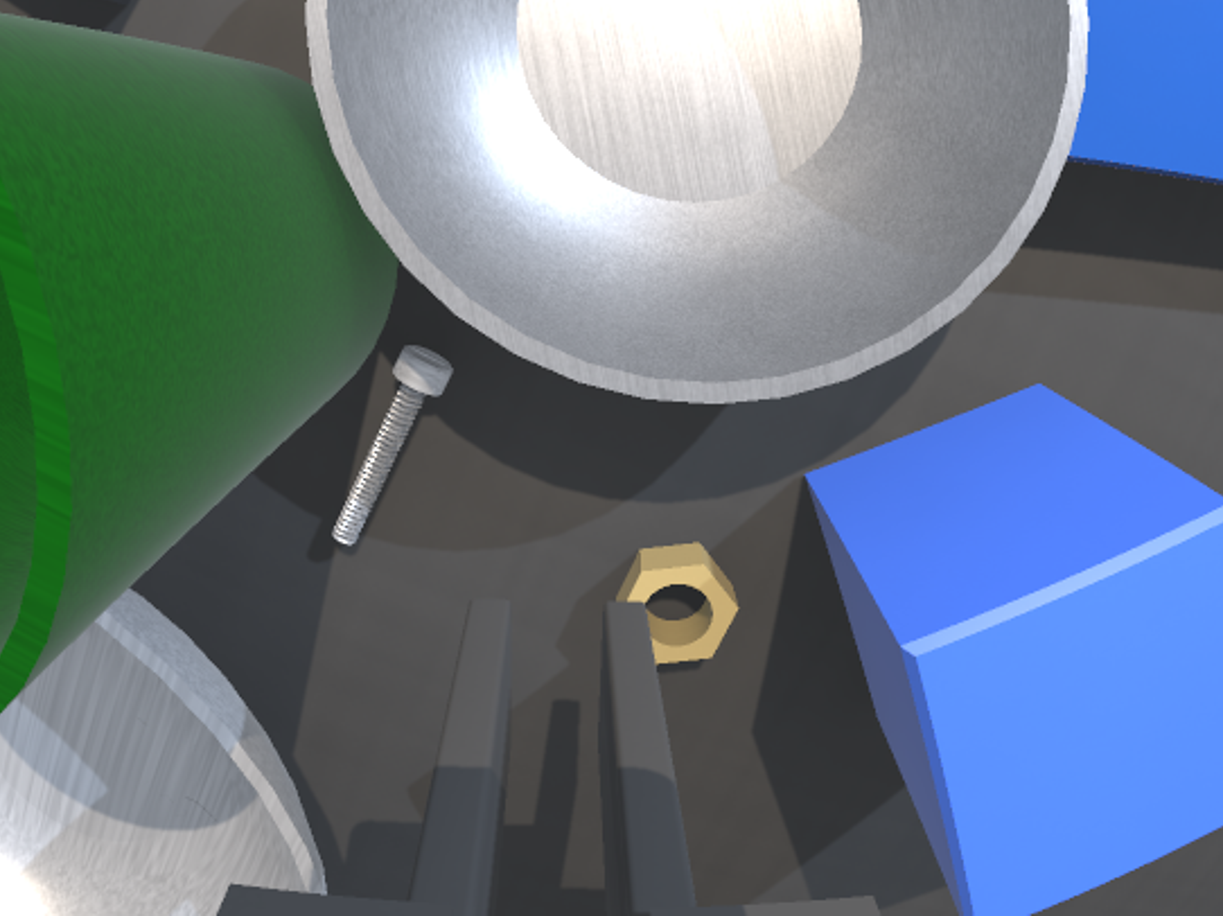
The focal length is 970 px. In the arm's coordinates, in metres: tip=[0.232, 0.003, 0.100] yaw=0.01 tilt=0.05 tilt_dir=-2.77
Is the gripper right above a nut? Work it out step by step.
Nut: pixel (693, 628)
Spot straight below the gripper: (575, 489)
Gap right in the picture ≈ 0.023 m
Gap up in the picture ≈ -0.025 m
Picture right, in the arm's axes = (cos(yaw), sin(yaw)) = (cos(0.01), sin(0.01)) = (1.000, 0.010)
Picture up, in the arm's axes = (-sin(yaw), cos(yaw)) = (-0.010, 1.000)
Move = gap right × picture right + gap up × picture up = 0.023 × (1.000, 0.010) + (-0.025) × (-0.010, 1.000) = (0.023, -0.025) m
New position = tip + move = (0.232, 0.003) + (0.023, -0.025) = (0.255, -0.022) m
Distance to move = √(0.023² + (-0.025)²) = 0.034 m
Lined up (within 0.02 m)? 0.034 ≥ 0.02, so no
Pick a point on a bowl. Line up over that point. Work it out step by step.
Bowl: pixel (698, 89)
Spot straight below the gripper: (575, 489)
Gap right in the picture ≈ 0.019 m
Gap up in the picture ≈ 0.071 m
Picture right, in the arm's axes = (cos(yaw), sin(yaw)) = (cos(0.01), sin(0.01)) = (1.000, 0.010)
Picture up, in the arm's axes = (-sin(yaw), cos(yaw)) = (-0.010, 1.000)
Move = gap right × picture right + gap up × picture up = 0.019 × (1.000, 0.010) + 0.071 × (-0.010, 1.000) = (0.018, 0.071) m
New position = tip + move = (0.232, 0.003) + (0.018, 0.071) = (0.250, 0.074) m
Distance to move = √(0.018² + 0.071²) = 0.073 m
Already lined up (within 0.02 m)? 0.073 ≥ 0.02, so no
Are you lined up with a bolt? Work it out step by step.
Bolt: pixel (391, 434)
Spot straight below the gripper: (575, 489)
Gap right in the picture ≈ -0.032 m
Gap up in the picture ≈ 0.011 m
Picture right, in the arm's axes = (cos(yaw), sin(yaw)) = (cos(0.01), sin(0.01)) = (1.000, 0.010)
Picture up, in the arm's axes = (-sin(yaw), cos(yaw)) = (-0.010, 1.000)
Move = gap right × picture right + gap up × picture up = -0.032 × (1.000, 0.010) + 0.011 × (-0.010, 1.000) = (-0.032, 0.011) m
New position = tip + move = (0.232, 0.003) + (-0.032, 0.011) = (0.200, 0.014) m
Distance to move = √((-0.032)² + 0.011²) = 0.034 m
Lined up (within 0.02 m)? 0.034 ≥ 0.02, so no
